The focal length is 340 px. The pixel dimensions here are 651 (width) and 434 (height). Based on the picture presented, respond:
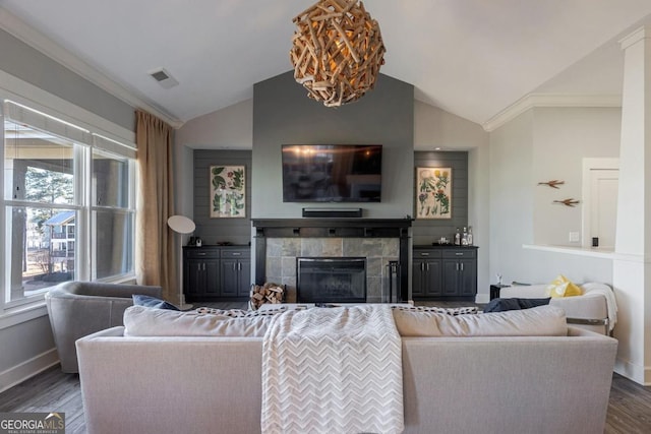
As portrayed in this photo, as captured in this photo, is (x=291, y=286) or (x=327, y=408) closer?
(x=327, y=408)

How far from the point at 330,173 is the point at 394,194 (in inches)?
40.8

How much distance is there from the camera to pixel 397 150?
17.1 feet

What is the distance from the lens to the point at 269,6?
361 cm

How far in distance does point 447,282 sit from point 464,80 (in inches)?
121

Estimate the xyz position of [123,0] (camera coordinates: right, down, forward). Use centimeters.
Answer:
(-169, -181, 288)

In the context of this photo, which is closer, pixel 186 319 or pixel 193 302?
pixel 186 319

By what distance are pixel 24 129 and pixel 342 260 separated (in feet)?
12.5

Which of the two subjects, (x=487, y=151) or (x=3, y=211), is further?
(x=487, y=151)

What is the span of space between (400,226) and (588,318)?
8.42 feet

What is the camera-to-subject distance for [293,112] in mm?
5203

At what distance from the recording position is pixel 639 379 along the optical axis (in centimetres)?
282

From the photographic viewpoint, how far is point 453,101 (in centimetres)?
520

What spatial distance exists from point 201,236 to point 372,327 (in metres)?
4.97

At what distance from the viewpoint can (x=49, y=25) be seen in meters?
2.87

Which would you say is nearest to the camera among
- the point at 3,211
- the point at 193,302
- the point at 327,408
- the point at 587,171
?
the point at 327,408

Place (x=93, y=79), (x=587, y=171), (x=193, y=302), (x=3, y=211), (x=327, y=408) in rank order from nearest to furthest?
(x=327, y=408) → (x=3, y=211) → (x=93, y=79) → (x=587, y=171) → (x=193, y=302)

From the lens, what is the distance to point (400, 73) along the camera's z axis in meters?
5.03

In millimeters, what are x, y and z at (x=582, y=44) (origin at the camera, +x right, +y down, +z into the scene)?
(2352, -1583, 3146)

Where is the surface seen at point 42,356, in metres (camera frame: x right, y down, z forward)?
(-2.52, 1.24, 3.05)

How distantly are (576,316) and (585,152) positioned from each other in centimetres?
253

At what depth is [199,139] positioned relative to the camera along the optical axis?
5.57 m

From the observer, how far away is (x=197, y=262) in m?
5.59
